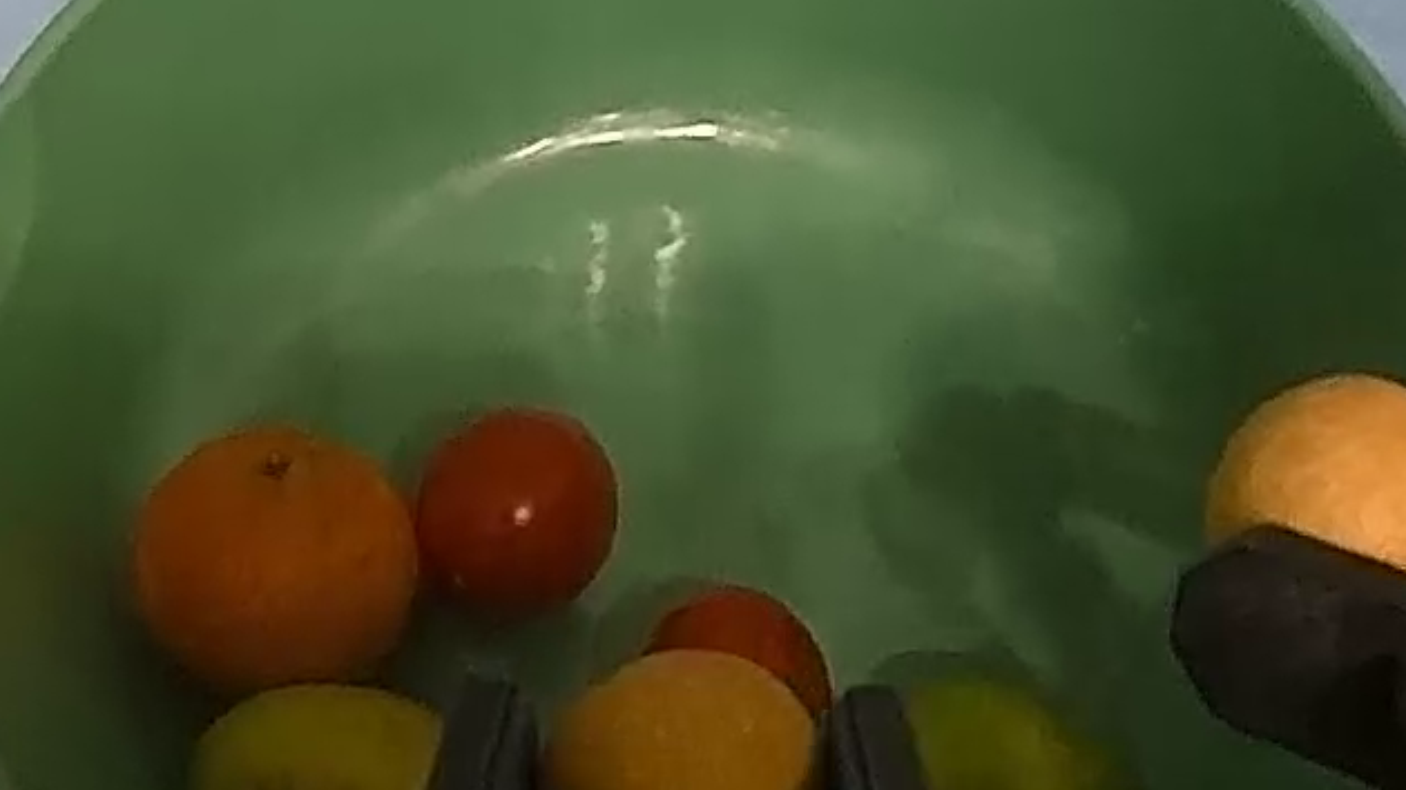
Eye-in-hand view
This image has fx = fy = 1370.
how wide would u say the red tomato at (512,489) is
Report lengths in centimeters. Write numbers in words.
Three centimetres
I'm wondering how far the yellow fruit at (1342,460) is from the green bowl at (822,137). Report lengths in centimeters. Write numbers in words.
Fifteen centimetres
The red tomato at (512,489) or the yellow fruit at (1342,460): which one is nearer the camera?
The yellow fruit
